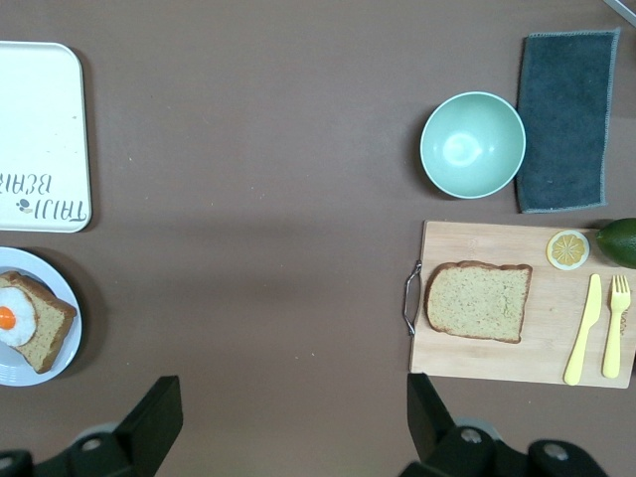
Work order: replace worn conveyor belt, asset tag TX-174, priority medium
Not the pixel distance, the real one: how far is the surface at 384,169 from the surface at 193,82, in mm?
~296mm
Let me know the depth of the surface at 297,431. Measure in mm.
~623mm
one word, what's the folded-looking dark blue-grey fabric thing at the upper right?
Cloth
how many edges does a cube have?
12 edges
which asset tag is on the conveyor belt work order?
TX-174
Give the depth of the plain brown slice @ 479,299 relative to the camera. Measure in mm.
~546mm
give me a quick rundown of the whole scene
A brownish tabletop is set with food and kitchen items, seen from above. On the right, a wooden board holds bread, half a lemon and yellow cutlery, with a mint green bowl above it. On the left there's a white tray with lettering and a plate of bread topped with a fried egg.
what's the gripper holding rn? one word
Nothing
